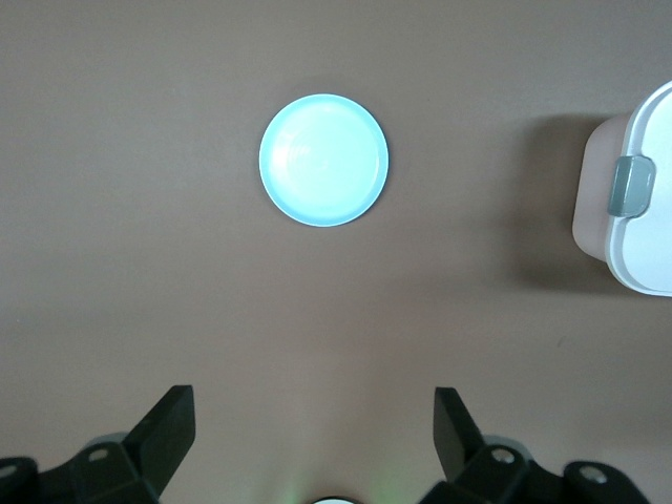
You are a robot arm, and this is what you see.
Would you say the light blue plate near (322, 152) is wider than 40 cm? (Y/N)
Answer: N
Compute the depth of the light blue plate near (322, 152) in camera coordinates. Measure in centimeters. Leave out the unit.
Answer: 59.1
